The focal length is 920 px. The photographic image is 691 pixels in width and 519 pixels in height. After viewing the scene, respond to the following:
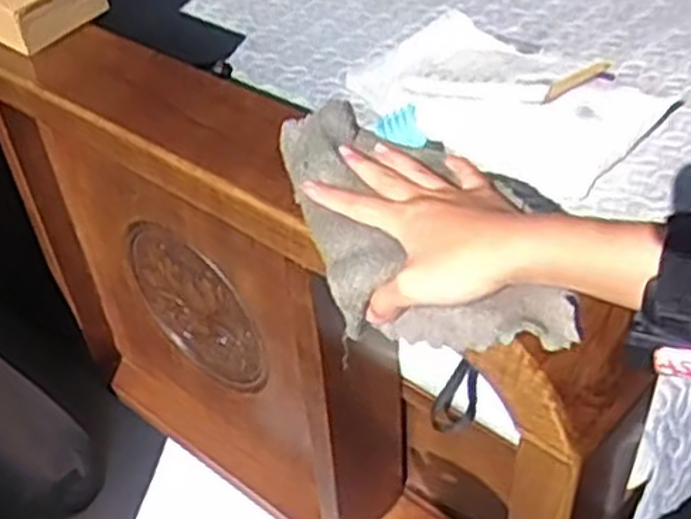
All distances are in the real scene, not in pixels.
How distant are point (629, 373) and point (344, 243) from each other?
0.187 meters

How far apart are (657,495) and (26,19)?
24.89 inches

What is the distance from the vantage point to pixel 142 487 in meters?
1.104

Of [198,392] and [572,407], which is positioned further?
[198,392]

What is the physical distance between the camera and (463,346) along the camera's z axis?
1.801ft

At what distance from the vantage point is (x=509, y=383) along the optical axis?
1.786 feet

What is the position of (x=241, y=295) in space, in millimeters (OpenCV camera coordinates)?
(-92, 32, 800)

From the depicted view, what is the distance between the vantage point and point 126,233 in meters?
0.884

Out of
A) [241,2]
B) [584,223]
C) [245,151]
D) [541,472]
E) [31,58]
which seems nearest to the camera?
[584,223]

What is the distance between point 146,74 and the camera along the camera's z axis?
2.444 feet

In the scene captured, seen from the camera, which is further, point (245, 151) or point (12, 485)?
point (12, 485)

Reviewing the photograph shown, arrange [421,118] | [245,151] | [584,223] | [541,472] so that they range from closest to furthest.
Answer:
[584,223] → [541,472] → [245,151] → [421,118]

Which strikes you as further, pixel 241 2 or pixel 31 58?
pixel 241 2

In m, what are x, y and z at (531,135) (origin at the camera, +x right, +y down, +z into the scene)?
(0.162, -0.108, 0.845)

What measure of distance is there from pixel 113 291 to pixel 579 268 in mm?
612

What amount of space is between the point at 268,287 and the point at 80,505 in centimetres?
52.2

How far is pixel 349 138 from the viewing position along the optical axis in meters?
0.638

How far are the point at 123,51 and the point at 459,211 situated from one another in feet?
1.248

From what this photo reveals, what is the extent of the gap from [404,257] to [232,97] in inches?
8.96

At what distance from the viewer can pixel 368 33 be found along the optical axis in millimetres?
1077

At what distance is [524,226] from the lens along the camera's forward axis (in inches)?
20.32

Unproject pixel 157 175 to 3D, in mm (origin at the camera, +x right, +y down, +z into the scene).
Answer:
(-144, -64, 697)

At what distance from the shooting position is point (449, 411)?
78.5cm
